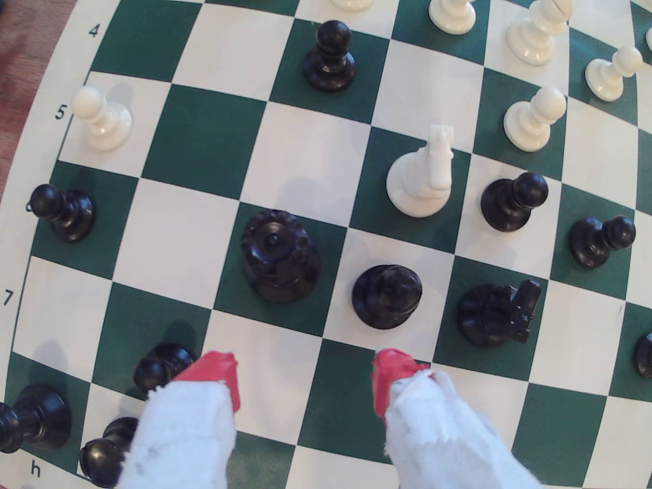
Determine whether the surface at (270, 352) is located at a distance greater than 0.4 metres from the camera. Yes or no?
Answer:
no
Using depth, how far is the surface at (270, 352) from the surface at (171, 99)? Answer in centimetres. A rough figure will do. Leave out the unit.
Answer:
10
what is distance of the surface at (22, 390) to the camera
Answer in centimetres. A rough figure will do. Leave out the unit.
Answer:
17
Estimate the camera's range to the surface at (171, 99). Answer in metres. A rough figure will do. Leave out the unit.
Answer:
0.19
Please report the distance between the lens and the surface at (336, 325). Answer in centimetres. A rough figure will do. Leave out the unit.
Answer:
18
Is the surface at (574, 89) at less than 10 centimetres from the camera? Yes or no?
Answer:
no
